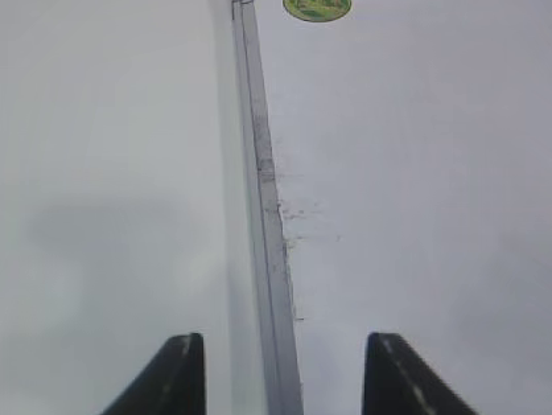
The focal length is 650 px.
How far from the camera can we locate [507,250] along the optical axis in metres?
0.37

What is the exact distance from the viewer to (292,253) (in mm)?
369

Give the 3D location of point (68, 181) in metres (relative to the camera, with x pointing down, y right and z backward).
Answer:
(-0.016, -0.129, -0.404)

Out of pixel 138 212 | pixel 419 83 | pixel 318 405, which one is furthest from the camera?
pixel 419 83

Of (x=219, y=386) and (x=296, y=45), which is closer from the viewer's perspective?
(x=219, y=386)

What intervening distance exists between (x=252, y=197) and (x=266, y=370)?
0.11 metres

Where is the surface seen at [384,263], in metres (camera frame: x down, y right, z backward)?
(0.032, 0.061, -0.365)

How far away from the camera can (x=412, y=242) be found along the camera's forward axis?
1.228ft

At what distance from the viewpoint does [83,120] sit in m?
0.44

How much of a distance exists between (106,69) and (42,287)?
18.5 cm

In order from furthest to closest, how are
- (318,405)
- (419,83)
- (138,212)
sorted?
1. (419,83)
2. (138,212)
3. (318,405)

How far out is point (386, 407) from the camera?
9.9cm

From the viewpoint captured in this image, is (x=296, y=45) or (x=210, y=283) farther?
(x=296, y=45)

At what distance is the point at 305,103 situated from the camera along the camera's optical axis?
17.63 inches

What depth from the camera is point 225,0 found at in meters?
0.53

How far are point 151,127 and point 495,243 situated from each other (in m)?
0.23

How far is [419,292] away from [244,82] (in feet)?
0.66

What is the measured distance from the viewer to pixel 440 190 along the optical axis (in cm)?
39.9

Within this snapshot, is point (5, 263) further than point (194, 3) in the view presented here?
No

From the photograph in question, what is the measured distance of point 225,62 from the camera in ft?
1.57

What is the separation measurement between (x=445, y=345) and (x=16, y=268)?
0.24 m

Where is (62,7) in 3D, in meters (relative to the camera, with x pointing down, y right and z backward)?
(-0.159, -0.169, -0.519)

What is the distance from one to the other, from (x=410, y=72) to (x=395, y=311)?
0.20 metres
